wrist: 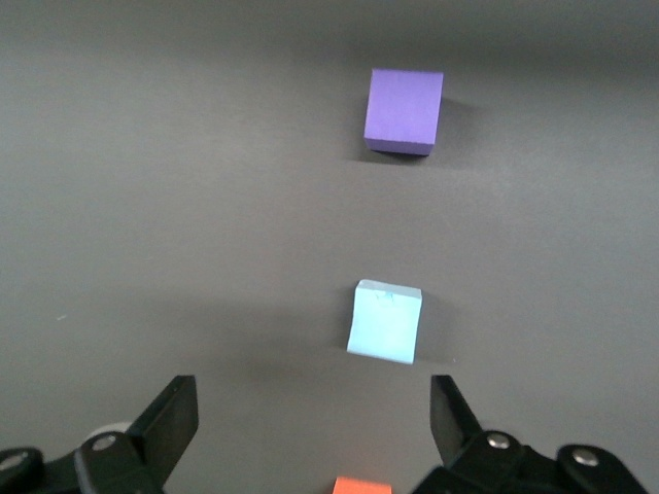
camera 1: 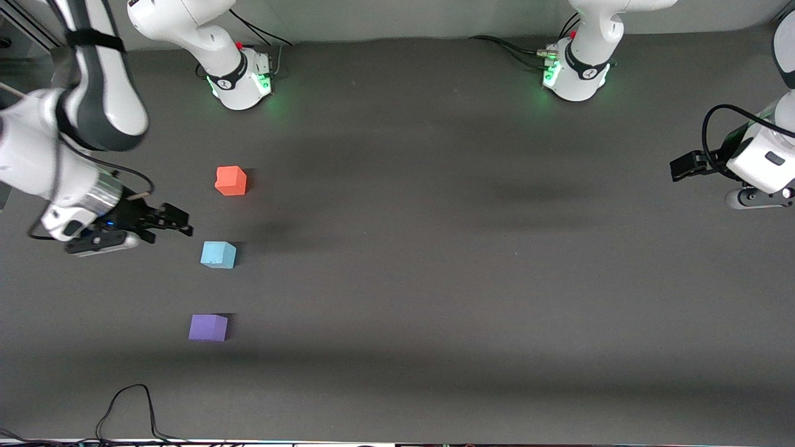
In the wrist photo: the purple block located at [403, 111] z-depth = 34.5 cm
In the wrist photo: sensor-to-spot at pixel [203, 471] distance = 46.2 cm
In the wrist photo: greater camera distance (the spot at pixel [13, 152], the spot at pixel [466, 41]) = the spot at pixel [13, 152]
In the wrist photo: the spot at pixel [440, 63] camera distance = 39.2 cm
